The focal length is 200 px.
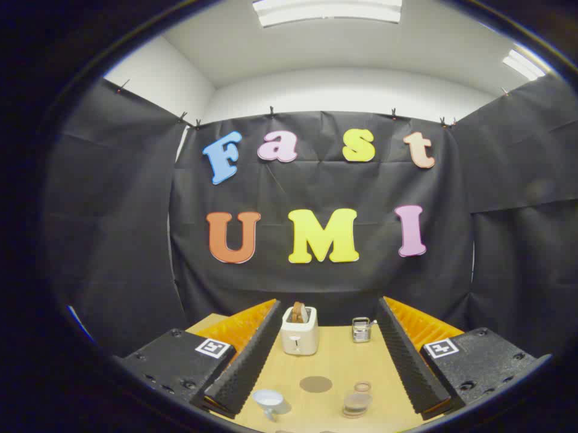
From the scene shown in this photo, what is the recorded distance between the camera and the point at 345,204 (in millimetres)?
962

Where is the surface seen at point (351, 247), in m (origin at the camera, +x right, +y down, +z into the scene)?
(0.297, 0.172, 0.908)

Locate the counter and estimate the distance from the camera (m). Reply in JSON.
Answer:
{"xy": [330, 361], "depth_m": 0.501}

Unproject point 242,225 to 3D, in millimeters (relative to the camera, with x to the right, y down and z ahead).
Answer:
(-245, 50, 1023)

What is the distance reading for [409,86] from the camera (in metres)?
1.065

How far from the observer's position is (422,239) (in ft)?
2.793

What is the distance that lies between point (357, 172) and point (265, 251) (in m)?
0.666

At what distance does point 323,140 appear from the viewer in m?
1.036

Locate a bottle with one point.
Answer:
(357, 399)

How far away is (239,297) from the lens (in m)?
0.951

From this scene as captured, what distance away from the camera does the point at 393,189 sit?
922 mm

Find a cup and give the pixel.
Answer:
[268, 400]

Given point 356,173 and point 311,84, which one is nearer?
point 356,173

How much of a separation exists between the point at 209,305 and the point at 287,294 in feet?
1.667

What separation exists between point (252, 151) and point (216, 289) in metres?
0.916

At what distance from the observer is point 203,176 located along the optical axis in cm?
112.5

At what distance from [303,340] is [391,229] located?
71.8cm

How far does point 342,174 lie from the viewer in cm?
98.8

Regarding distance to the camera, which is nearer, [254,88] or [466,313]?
[466,313]

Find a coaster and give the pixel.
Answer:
(315, 383)

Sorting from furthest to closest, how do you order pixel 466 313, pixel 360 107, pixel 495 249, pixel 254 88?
pixel 254 88 > pixel 360 107 > pixel 466 313 > pixel 495 249
